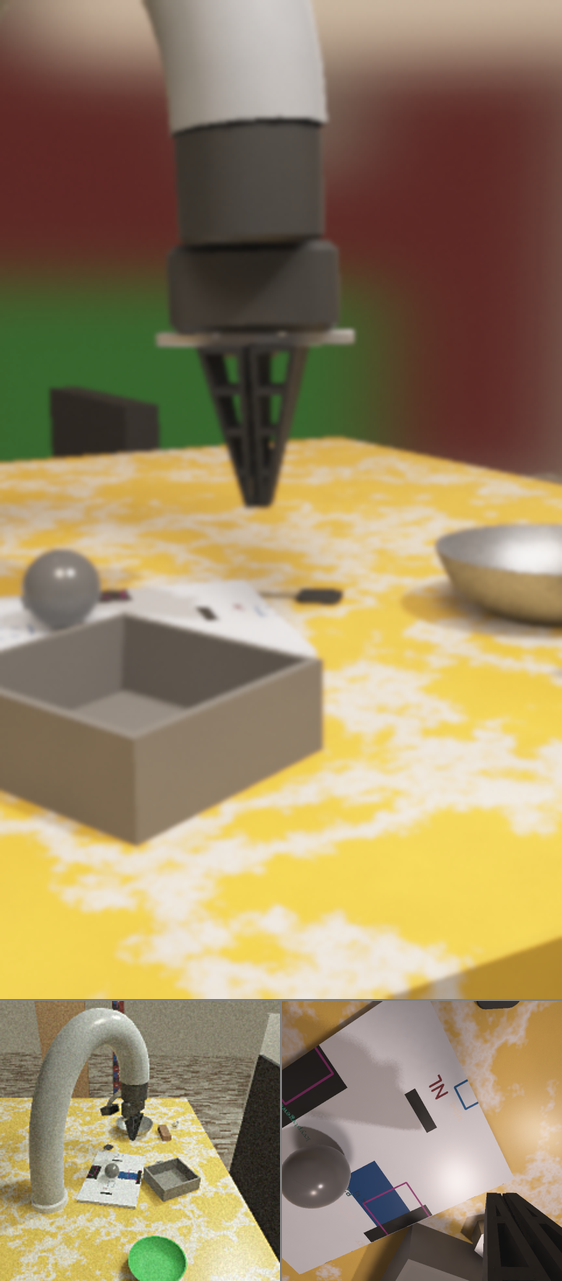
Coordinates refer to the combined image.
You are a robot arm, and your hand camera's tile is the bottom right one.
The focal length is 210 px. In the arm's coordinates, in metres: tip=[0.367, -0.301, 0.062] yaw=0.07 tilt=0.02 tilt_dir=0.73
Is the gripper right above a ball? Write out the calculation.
Ball: at (314, 1176)
Where the gripper would land: (471, 1148)
Gap right in the image ≈ -0.099 m
Gap up in the image ≈ -0.001 m
Image right, in the arm's axes = (cos(yaw), sin(yaw)) = (cos(0.07), sin(0.07)) = (0.998, 0.070)
Image up, in the arm's axes = (-sin(yaw), cos(yaw)) = (-0.070, 0.998)
Move = gap right × image right + gap up × image up = -0.099 × (0.998, 0.070) + (-0.001) × (-0.070, 0.998) = (-0.099, -0.008) m
Goal = tip + move = (0.367, -0.301) + (-0.099, -0.008) = (0.268, -0.309) m
Distance to move = √((-0.099)² + (-0.008)²) = 0.099 m
Lined up (within 0.02 m)? 0.099 ≥ 0.02, so no
